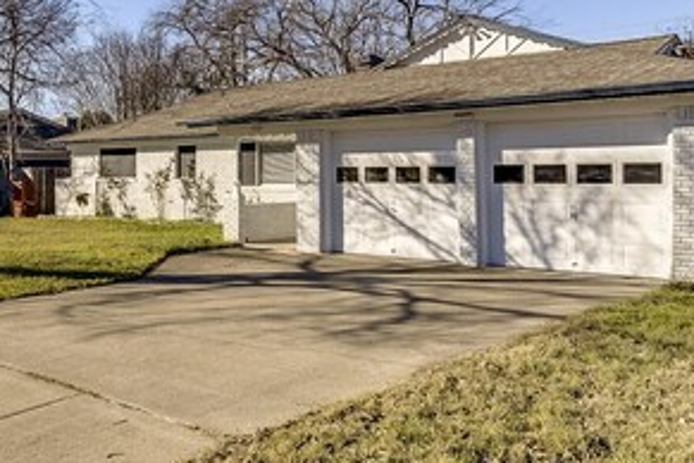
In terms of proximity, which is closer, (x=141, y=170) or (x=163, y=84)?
(x=141, y=170)

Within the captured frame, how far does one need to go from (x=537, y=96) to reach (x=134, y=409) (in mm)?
7563

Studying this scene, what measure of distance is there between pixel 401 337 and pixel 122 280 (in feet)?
17.0

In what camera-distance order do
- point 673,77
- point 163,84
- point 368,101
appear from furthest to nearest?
point 163,84
point 368,101
point 673,77

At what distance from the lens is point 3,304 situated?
8.76m

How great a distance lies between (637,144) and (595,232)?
1386mm

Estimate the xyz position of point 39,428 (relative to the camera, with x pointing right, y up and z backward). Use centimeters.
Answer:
(-206, -132, -466)

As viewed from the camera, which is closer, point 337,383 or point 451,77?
point 337,383

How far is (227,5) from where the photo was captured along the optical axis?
116ft

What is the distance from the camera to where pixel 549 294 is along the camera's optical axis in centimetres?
968

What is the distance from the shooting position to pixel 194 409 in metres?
5.14

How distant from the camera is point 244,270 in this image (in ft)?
38.5

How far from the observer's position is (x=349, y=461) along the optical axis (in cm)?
422

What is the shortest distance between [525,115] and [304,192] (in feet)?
14.3

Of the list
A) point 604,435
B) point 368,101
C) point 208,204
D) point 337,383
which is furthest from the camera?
point 208,204

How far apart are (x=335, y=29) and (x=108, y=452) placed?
33978 millimetres

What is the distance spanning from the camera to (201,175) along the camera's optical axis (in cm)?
1996

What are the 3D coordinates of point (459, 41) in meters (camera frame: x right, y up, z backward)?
(3.58, 6.37, -24.83)

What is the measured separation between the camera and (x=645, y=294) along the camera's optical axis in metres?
9.63

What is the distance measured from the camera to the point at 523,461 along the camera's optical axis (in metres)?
4.29

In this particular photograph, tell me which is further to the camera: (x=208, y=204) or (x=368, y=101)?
(x=208, y=204)

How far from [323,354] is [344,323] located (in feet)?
4.23

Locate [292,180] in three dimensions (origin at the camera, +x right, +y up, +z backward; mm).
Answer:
(-1365, 1234, -17144)
